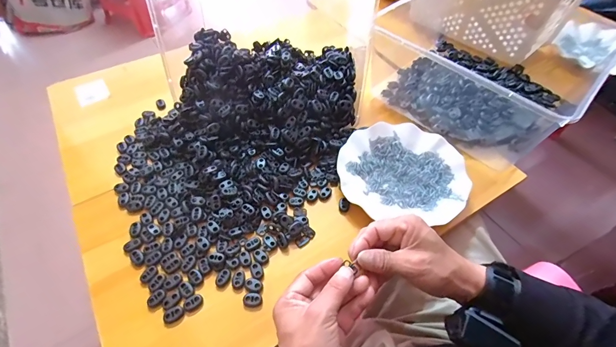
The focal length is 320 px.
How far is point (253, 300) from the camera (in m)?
0.365
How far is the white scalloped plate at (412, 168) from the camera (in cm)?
47.4
